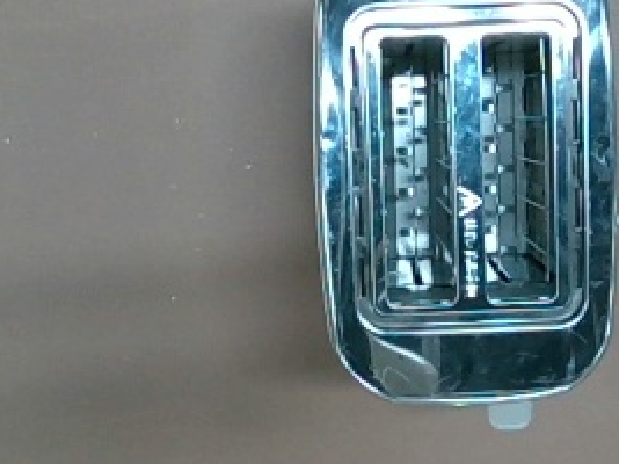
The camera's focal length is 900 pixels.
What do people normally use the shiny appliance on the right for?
Toasting bread
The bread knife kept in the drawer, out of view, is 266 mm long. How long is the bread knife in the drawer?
266 mm
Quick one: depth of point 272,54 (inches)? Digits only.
24.8
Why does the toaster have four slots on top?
It actually has just two slots on top.
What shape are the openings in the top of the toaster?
Long, narrow rectangles
